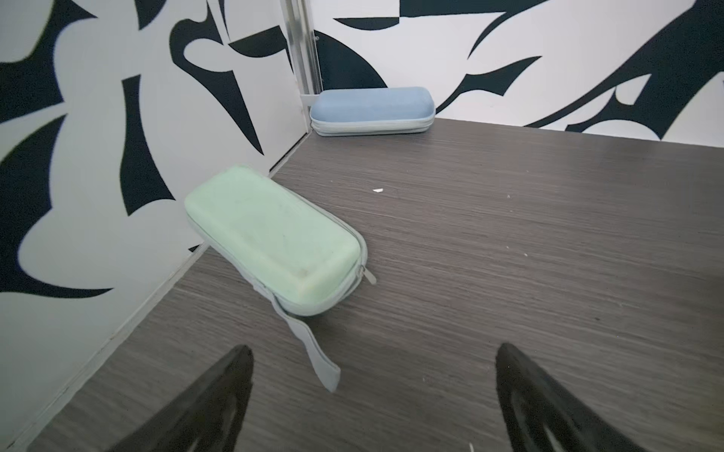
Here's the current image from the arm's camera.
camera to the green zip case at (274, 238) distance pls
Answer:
about 185 millimeters
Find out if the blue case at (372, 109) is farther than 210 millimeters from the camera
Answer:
yes
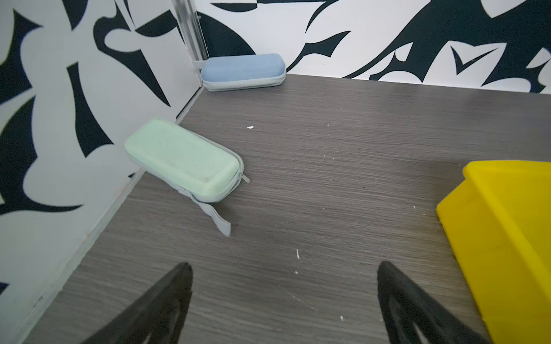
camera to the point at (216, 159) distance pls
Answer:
about 251 millimeters
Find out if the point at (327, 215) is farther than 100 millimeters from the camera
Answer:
yes
